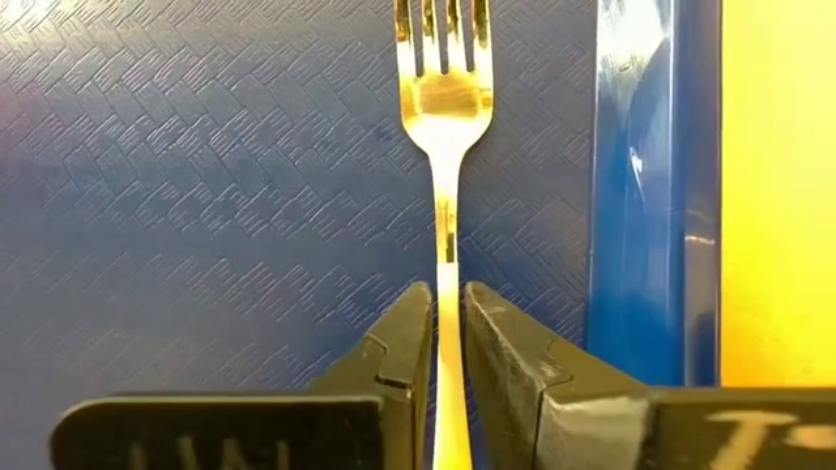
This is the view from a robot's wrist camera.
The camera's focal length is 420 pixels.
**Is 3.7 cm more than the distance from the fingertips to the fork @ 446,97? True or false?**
false

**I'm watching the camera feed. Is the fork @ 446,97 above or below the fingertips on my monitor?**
above

